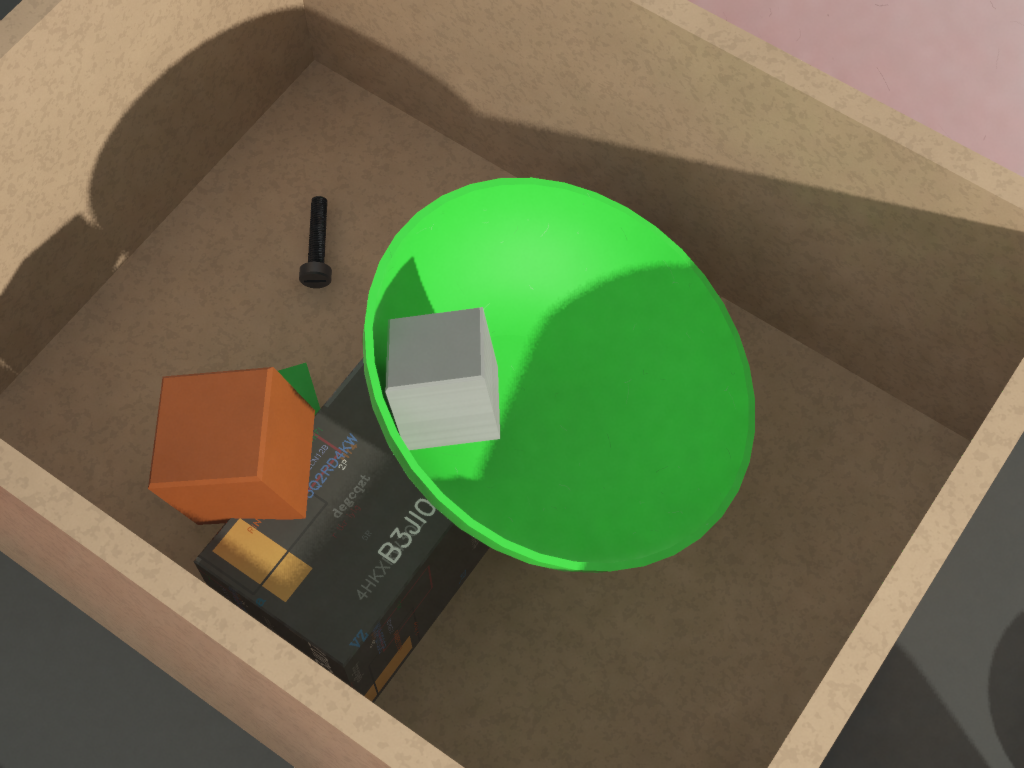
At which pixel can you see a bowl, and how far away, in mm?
[575, 376], 625 mm

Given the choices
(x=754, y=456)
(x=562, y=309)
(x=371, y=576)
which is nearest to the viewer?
(x=371, y=576)

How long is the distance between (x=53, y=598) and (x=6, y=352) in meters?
0.11

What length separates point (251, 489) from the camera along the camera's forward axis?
571mm

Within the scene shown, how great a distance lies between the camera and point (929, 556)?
1.629 ft

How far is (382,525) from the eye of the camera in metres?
0.60

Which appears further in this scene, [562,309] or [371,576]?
[562,309]

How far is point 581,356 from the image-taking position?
629 mm

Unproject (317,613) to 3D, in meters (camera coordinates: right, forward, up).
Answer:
(-0.073, 0.585, -0.086)

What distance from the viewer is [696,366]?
0.62m

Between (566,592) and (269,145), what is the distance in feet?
0.90

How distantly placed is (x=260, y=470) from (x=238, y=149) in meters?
0.26

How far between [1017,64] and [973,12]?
0.05 m

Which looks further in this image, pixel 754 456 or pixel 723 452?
pixel 754 456

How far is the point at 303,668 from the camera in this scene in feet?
1.58

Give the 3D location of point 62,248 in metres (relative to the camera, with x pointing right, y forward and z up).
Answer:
(-0.200, 0.691, 0.060)

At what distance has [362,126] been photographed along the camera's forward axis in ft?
2.55

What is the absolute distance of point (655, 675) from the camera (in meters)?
0.65
